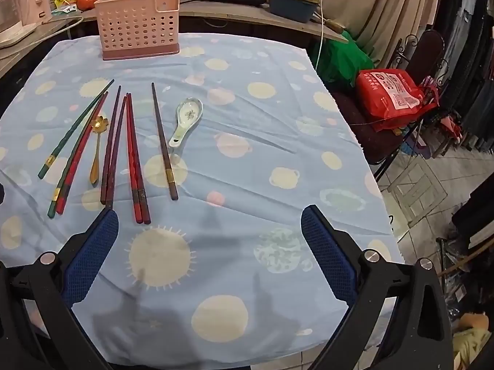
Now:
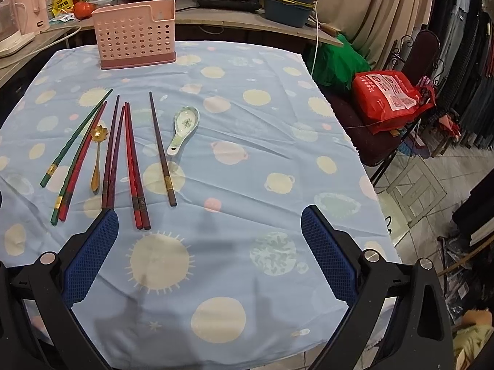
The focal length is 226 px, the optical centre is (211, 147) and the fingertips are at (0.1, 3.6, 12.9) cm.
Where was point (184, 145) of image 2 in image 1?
[187, 137]
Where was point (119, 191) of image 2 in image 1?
[119, 183]
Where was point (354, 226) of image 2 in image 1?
[359, 224]
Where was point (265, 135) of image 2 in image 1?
[269, 128]
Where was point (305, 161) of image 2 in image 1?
[309, 155]
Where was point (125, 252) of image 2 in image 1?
[124, 247]
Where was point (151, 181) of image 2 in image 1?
[152, 173]
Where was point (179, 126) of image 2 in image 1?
[181, 118]
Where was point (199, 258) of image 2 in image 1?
[200, 254]
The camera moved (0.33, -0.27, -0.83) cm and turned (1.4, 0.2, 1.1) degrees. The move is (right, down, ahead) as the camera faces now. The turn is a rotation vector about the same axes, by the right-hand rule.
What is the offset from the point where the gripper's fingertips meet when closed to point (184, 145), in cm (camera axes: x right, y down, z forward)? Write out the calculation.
In image 1: (187, 137)
Lens distortion: small
With the camera's turn undone = (187, 137) rotated by (-1.4, -0.2, -1.1) degrees = (186, 143)
Parallax in x = 186 − 184 = 2 px, too small to triangulate
Depth ≈ 31.6 cm
Right of the camera = (x − centre x) × depth / focal length = (184 − 211) × 31.6 / 226 = -3.8 cm
Down from the camera = (y − centre y) × depth / focal length = (145 − 147) × 31.6 / 226 = -0.3 cm
From the fingertips = (right, down, depth) − fingertips = (-3.8, -0.3, 31.6) − (0.1, 3.6, 12.9) = (-3.9, -3.9, 18.7) cm
Between the fingers? no
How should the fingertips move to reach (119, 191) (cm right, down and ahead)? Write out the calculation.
In image 1: (119, 183)
Lens distortion: small
With the camera's turn undone = (119, 183) rotated by (-1.4, -0.2, -1.1) degrees = (118, 191)
Parallax in x = 118 − 119 = -1 px, too small to triangulate
Depth ≈ 25.7 cm
Right of the camera ≈ -11.2 cm
Down from the camera ≈ 5.4 cm
From the fingertips = (right, down, depth) − fingertips = (-11.2, 5.4, 25.7) − (0.1, 3.6, 12.9) = (-11.3, 1.8, 12.8) cm
Between the fingers? no
